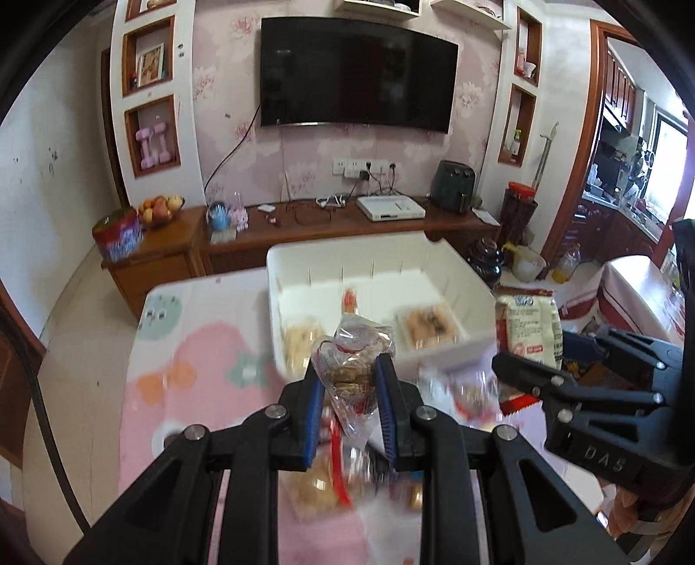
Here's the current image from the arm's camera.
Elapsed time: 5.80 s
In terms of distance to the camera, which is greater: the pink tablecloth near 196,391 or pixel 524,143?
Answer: pixel 524,143
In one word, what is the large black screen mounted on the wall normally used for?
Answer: Viewing
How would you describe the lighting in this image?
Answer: The room is brightly and fairly evenly lit.
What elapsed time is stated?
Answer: The stated elapsed time is 5.80 s.
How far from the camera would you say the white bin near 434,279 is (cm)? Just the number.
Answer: 50.0
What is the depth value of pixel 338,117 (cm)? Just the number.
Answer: 116.1
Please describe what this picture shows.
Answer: A black gripper holds a clear plastic-wrapped item above a table with a white bin and packaged goods, while a second gripper holds another package at the right in a domestic living room.
